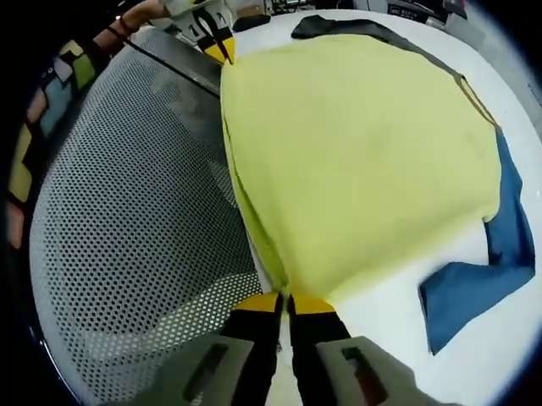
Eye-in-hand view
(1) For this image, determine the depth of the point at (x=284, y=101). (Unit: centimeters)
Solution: Roughly 15.1 centimeters from the viewpoint.
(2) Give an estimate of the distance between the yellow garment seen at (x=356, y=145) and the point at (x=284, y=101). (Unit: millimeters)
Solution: Straight line: 83 millimeters.
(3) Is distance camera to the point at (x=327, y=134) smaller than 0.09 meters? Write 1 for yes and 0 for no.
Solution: 0
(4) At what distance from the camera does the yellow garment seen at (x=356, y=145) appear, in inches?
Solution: 5.0 inches.
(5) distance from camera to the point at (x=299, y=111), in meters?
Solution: The depth is 0.143 meters.
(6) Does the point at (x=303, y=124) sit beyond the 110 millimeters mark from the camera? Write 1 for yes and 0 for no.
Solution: 1
